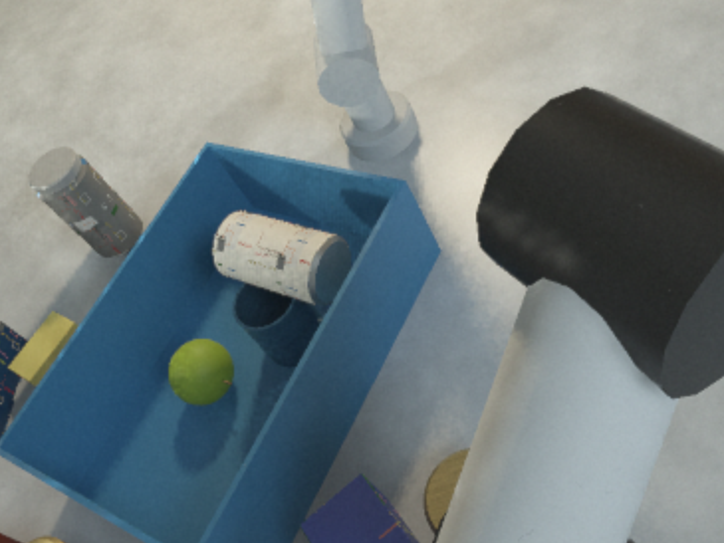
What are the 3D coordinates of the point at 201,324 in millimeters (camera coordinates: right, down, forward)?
(-180, 58, 931)

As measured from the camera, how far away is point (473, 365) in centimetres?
78.9

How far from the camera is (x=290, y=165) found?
2.805 ft

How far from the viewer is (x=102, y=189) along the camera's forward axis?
97.8 centimetres

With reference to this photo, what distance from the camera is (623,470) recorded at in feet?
1.062

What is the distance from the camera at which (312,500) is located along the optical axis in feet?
2.527

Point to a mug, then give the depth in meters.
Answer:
(282, 333), 0.807 meters

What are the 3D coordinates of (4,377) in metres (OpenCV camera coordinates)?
(-0.412, 0.122, 0.962)

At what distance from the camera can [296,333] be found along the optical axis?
81.7 cm

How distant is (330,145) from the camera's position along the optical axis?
3.341 ft

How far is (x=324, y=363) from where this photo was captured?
735 millimetres
